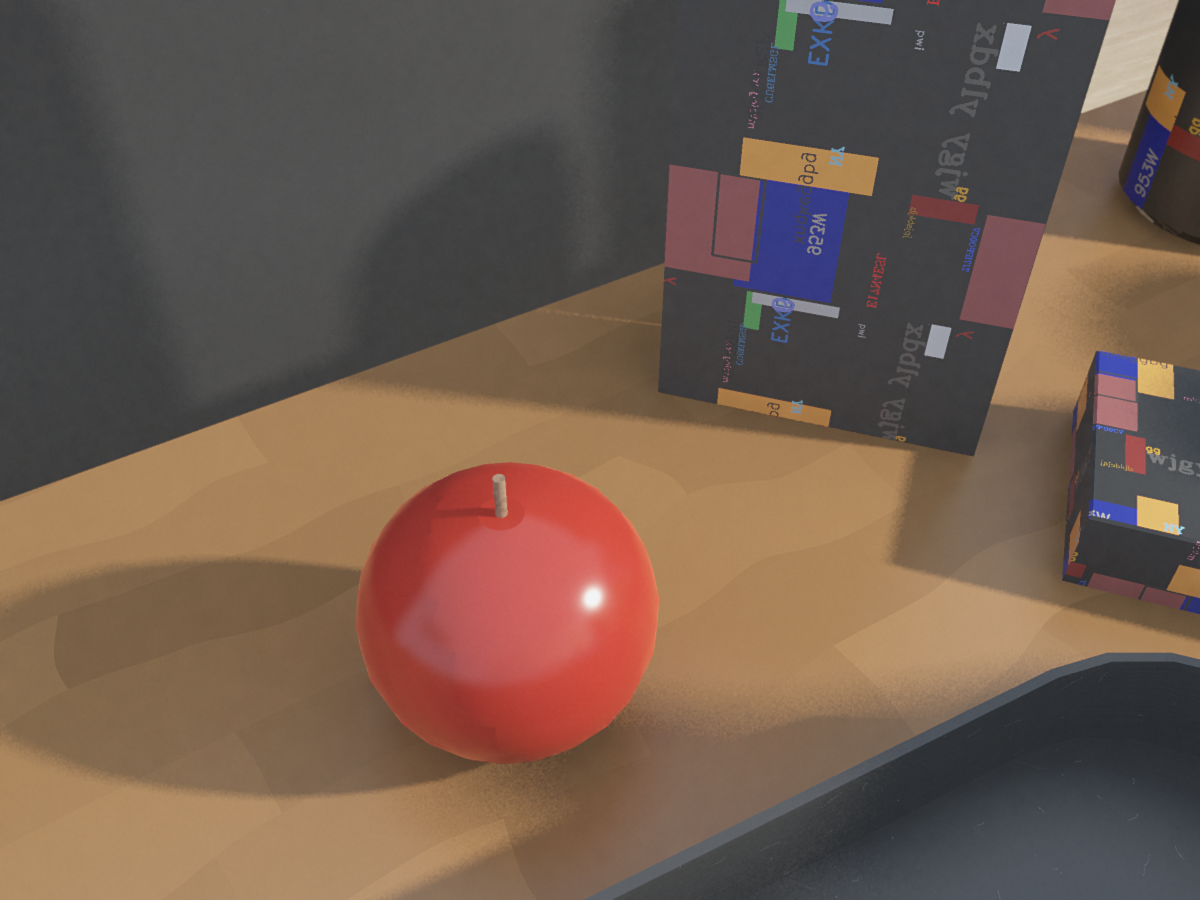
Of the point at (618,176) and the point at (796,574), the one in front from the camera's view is the point at (796,574).
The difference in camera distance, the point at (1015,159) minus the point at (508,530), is 45 mm.
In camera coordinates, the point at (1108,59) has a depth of 2400 mm.
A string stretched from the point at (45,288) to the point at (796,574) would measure 338 mm.
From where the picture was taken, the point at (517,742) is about 235 mm away.
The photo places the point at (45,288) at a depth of 467 mm.
